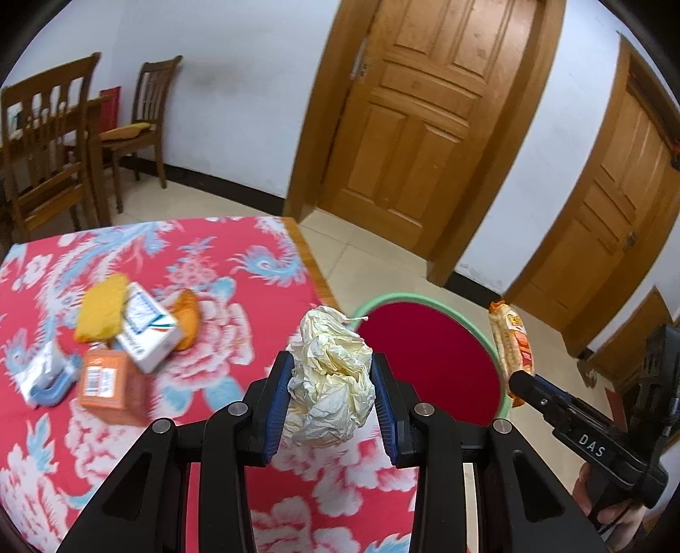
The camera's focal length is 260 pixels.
What depth would a depth sensor at the camera report for the red flowered cloth located at (x=191, y=263)? A rough figure will do.
291 millimeters

Taking depth into account, what's the distance between the packet located at (x=510, y=341) and the crumpled cream paper ball located at (x=329, y=375)? A rough figure will do.
173 millimeters

Measure how far the white box located at (x=145, y=332) and the point at (x=412, y=288) are from each other. A rough figure will do.
1272 millimeters

Less than 70 millimeters from the camera: is that where the crumpled cream paper ball located at (x=329, y=375) is? True or false?
false

Has the white box located at (x=145, y=332) got more than 130 millimeters of space between it and the camera? True or false?
true

Note to self: check how much farther the point at (x=555, y=332) is from the camera than the point at (x=443, y=316). A rough figure will do.
1048 millimeters

distance from camera to the point at (x=202, y=309)? A rough figure will do.
249 millimeters

